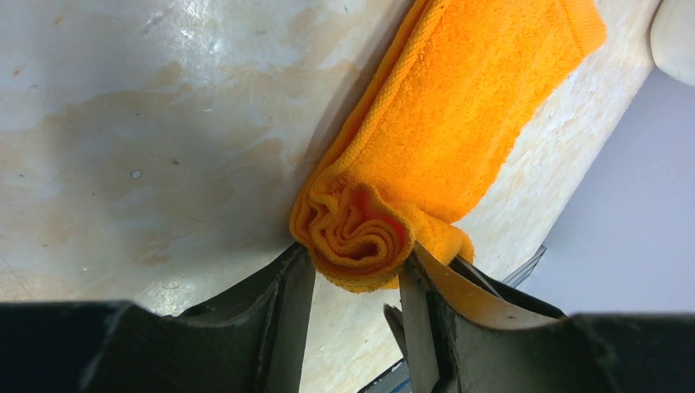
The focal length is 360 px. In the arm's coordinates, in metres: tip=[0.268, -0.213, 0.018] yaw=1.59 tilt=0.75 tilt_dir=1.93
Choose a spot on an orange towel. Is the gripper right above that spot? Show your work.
Orange towel: at (459, 107)
Going straight down, the gripper lands at: (353, 242)
Error right in the picture ≈ 0.065 m
Error up in the picture ≈ 0.042 m
Picture right, in the arm's axes = (cos(yaw), sin(yaw)) = (cos(1.59), sin(1.59)) = (-0.019, 1.000)
Picture up, in the arm's axes = (-sin(yaw), cos(yaw)) = (-1.000, -0.019)
Move = error right * picture right + error up * picture up = 0.065 * (-0.019, 1.000) + 0.042 * (-1.000, -0.019) = (-0.043, 0.064) m
Goal = tip + move = (0.268, -0.213) + (-0.043, 0.064) = (0.225, -0.149) m
Length of the move = sqrt((-0.043)^2 + 0.064^2) = 0.077 m
Lined up (within 0.02 m)? 0.077 >= 0.02, so no
